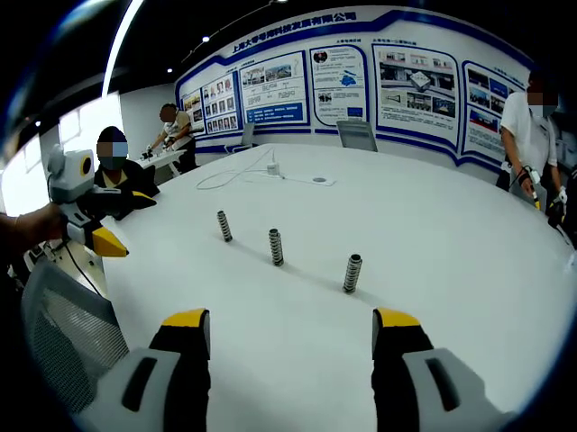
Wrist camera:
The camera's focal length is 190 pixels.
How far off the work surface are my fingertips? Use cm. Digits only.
7.9

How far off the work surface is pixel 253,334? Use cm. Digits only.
0.0

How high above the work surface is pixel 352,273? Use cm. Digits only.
3.7

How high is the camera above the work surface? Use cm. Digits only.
19.9

